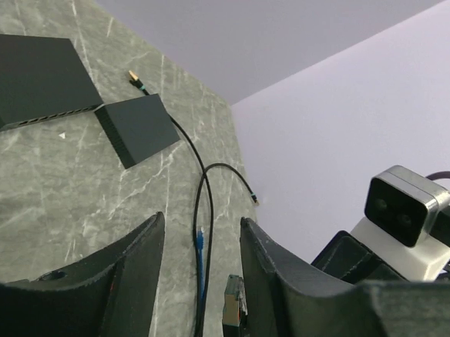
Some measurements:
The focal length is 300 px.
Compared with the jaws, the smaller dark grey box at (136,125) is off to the left.
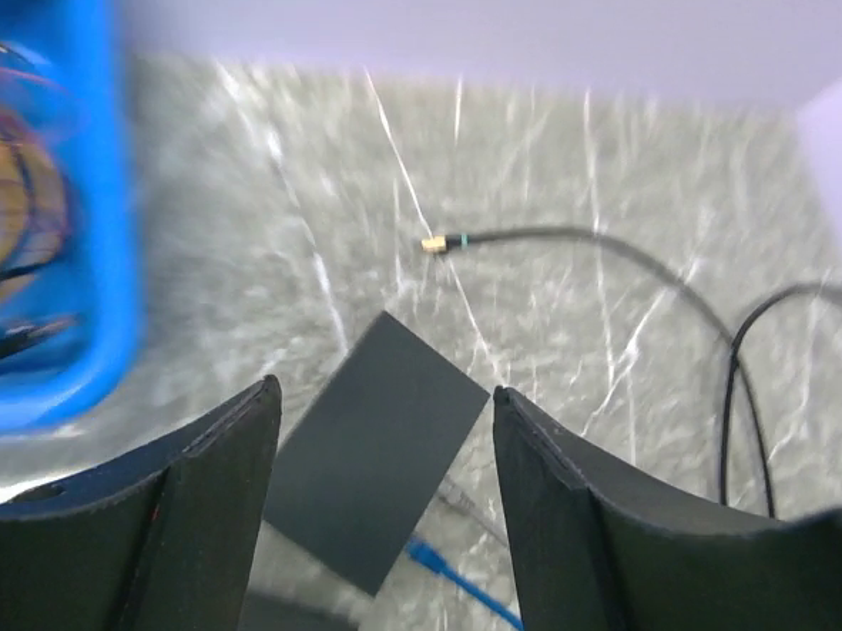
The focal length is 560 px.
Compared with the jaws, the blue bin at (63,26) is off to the left.
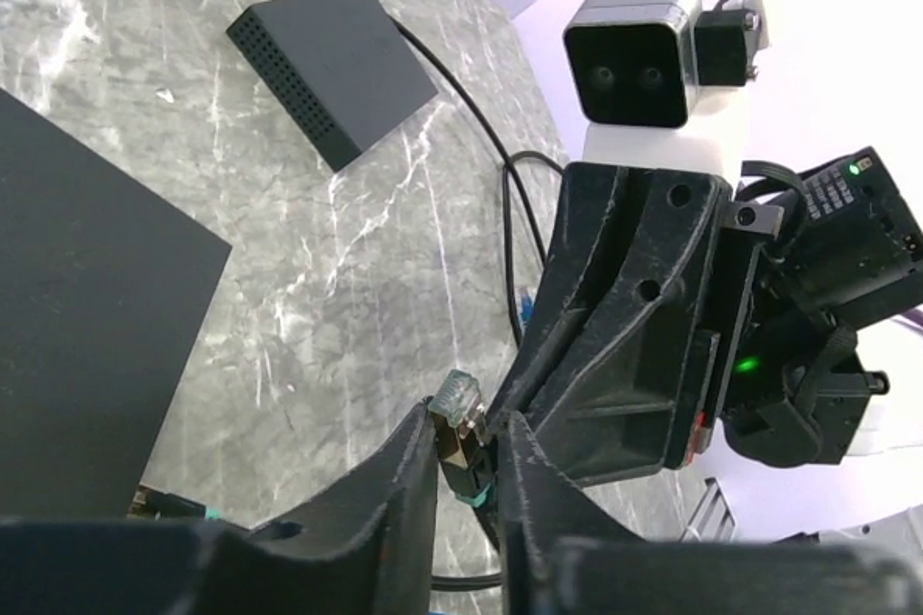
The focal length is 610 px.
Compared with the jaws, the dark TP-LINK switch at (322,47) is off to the left.
